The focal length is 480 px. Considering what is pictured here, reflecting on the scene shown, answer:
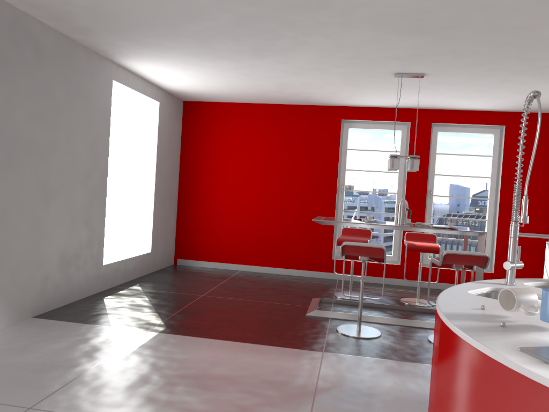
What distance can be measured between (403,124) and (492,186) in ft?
5.10

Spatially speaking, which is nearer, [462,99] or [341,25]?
[341,25]

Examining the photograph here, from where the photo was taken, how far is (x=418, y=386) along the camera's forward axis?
3242mm

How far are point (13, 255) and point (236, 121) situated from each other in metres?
4.15

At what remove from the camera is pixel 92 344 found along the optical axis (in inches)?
144

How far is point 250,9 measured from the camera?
3.53 metres

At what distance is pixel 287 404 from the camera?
283 centimetres

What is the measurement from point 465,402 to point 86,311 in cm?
399

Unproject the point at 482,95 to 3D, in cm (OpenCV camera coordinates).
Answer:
(254, -136, 582)

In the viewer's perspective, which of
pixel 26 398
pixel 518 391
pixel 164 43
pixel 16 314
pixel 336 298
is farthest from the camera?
pixel 336 298

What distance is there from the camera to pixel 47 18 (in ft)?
13.2

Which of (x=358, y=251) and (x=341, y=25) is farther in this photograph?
(x=358, y=251)

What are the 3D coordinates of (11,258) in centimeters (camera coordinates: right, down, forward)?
(-218, 44, 395)

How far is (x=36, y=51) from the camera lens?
4.07 metres

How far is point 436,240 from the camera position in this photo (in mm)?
6003

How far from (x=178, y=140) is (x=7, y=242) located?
3830mm

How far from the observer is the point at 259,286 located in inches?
248

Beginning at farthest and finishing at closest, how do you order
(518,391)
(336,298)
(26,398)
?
1. (336,298)
2. (26,398)
3. (518,391)

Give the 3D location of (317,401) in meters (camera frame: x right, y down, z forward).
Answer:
(0.26, 1.19, 2.90)

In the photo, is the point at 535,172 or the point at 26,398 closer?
the point at 26,398

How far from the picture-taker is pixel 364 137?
7185mm

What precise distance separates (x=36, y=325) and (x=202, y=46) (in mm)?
2913

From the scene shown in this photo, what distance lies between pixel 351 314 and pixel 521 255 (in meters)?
3.29
